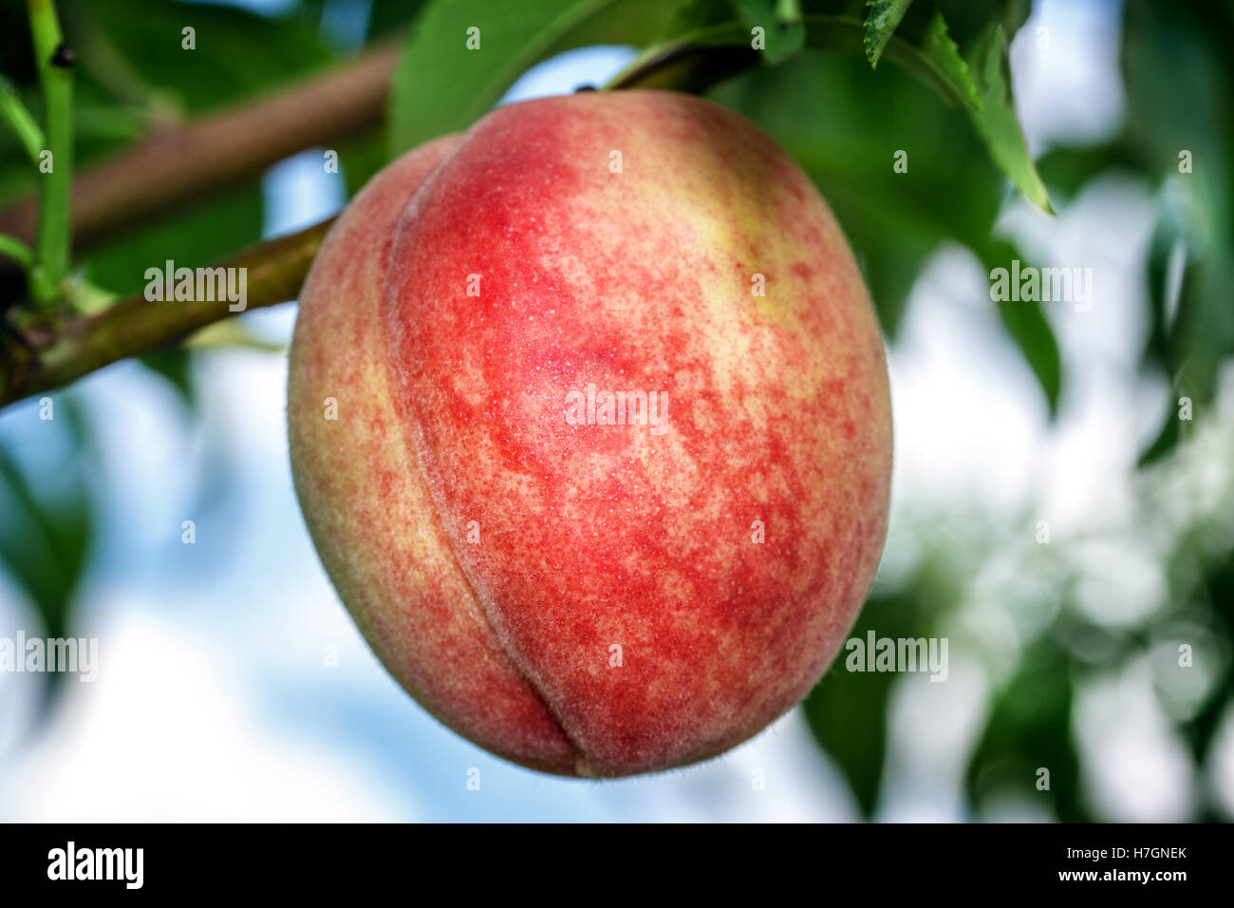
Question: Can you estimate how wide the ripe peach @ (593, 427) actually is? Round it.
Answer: Roughly 3 inches.

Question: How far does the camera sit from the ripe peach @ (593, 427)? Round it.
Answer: The ripe peach @ (593, 427) sits about 7 inches away.

